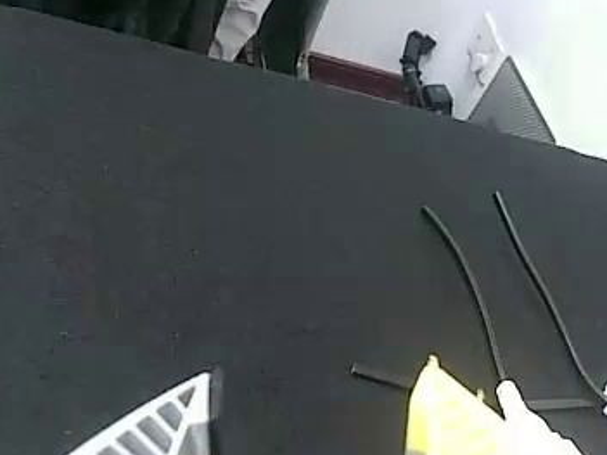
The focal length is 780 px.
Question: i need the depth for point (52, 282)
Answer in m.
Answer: 0.325 m

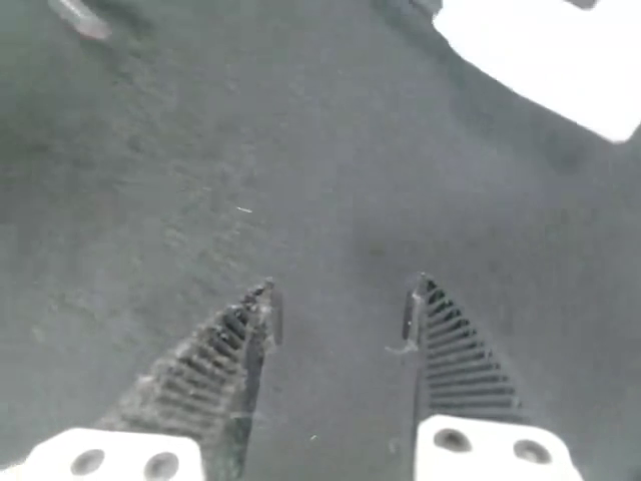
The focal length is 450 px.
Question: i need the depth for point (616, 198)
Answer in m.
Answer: 0.160 m

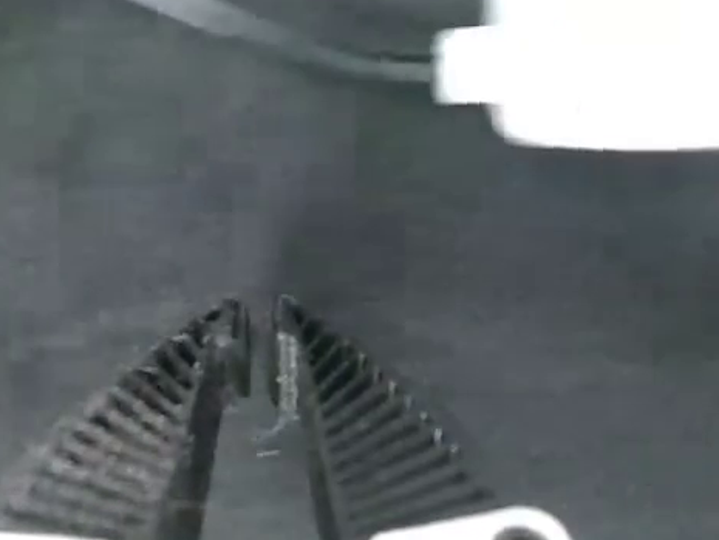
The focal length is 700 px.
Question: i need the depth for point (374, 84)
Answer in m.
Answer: 0.112 m

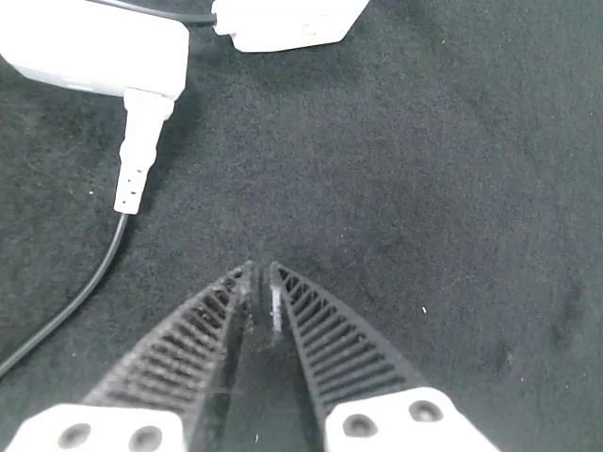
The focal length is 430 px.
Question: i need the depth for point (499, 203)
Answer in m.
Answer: 0.204 m

